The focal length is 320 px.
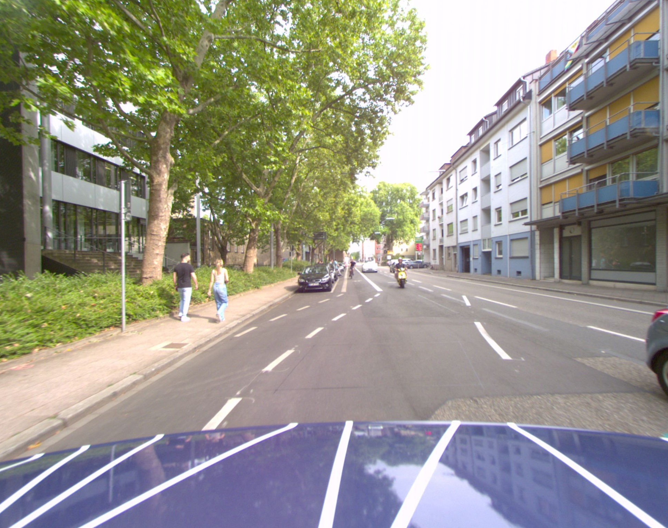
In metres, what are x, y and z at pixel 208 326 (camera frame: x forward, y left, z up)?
(8.44, 3.23, -1.63)

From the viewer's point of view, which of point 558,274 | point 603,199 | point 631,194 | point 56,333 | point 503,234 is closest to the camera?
point 56,333

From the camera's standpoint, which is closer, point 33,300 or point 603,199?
point 33,300

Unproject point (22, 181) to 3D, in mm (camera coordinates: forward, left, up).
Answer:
(13265, 12328, 3276)

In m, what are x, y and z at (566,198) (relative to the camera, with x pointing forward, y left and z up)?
(17.36, -13.37, 3.71)

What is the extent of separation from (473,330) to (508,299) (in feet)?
21.5

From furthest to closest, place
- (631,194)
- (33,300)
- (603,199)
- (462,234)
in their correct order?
(462,234) → (603,199) → (631,194) → (33,300)

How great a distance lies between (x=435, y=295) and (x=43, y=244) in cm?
1822

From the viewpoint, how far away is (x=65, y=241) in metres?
21.0

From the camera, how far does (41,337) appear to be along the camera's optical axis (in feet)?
18.7

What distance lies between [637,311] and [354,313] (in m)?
7.43

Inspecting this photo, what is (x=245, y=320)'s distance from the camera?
9.39 m

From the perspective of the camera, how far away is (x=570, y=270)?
16.9 meters

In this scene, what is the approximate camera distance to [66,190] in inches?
822

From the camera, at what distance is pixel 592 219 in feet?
49.9

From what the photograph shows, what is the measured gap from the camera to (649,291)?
337 cm

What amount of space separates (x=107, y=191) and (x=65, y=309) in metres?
21.9

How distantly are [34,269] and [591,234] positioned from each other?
84.5 feet

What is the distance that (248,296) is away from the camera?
48.8 ft

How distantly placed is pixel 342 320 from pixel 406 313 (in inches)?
84.8

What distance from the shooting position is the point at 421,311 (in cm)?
1012

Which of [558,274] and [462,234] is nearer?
[558,274]

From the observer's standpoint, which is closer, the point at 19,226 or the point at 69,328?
the point at 69,328
